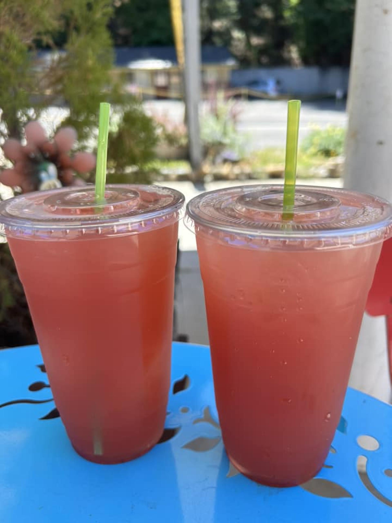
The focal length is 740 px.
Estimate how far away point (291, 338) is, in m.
0.387
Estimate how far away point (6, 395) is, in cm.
50.2
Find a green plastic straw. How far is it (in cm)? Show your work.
Position in the image: (291, 157)
Edge pixels: (288, 219), (294, 100)
Apparent span = sqrt((294 - 288)^2 + (219 - 100)^2) = 119 px
Real span: about 6.3 cm
Depth = focal length * real span / apparent span = 740 * 6.3 / 119 = 39.2 cm
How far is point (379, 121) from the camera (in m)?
0.576
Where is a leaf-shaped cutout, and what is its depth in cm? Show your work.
Position in the image: (325, 488)
Edge pixels: (302, 484), (352, 495)
Apparent span = sqrt((352 - 302)^2 + (495 - 484)^2) = 51 px
Real span: about 2.9 cm
Depth = focal length * real span / apparent span = 740 * 2.9 / 51 = 42.1 cm
